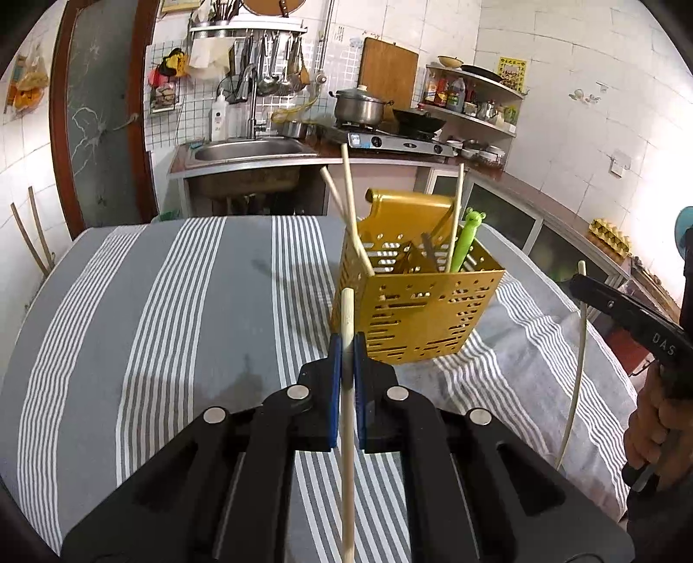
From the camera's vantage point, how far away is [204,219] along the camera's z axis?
0.467 meters

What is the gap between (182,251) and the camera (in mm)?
378

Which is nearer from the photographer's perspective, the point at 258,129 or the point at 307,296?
the point at 307,296

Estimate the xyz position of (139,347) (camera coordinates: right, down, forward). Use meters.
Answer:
(-0.239, 0.082, 0.234)

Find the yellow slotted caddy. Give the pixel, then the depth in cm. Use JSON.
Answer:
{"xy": [415, 312], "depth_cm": 23.4}

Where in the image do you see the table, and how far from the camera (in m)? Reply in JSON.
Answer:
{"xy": [195, 303], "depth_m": 0.304}

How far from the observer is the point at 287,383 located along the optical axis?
0.247 metres

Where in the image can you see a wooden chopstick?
[347, 454]

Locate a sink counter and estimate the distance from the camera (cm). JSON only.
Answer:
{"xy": [246, 151], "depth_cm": 97.6}

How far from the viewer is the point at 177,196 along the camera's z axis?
1.242m

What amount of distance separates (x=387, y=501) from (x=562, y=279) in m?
1.427

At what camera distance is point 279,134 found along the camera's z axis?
126.5 centimetres

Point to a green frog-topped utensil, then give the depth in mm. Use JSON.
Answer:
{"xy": [466, 242], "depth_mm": 278}

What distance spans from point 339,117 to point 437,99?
94.2 cm

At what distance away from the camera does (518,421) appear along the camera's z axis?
22.7 cm

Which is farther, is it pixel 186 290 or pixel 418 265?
pixel 186 290

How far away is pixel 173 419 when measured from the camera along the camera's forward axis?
0.186 meters

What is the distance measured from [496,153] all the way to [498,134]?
0.224 metres

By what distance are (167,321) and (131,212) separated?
1.383 metres

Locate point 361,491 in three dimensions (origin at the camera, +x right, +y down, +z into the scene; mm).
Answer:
(13, 181, 171)

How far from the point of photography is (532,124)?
1.333 meters

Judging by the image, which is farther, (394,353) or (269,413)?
(394,353)
